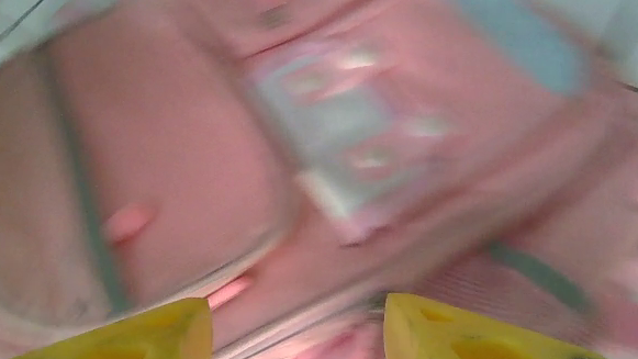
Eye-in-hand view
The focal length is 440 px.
(1) With the grey reflective strip seen at (x=551, y=280) as the goal, is the required motion of the backpack seen at (x=322, y=118) to the left or to the right in the image?
1. right
2. left
Solution: 1
(2) Suppose the gripper extends 21cm forward. Do the fingertips end up short of the point level with the backpack seen at (x=322, y=118)?
1. No
2. Yes
Solution: 1
(3) Regarding the picture, is the backpack seen at (x=322, y=118) down or up from the grey reflective strip seen at (x=551, y=280)?
1. down
2. up
Solution: 2
(4) Does a 3.8cm forward stroke of the gripper carry the fingertips past the grey reflective strip seen at (x=551, y=280)?
1. Yes
2. No
Solution: 2
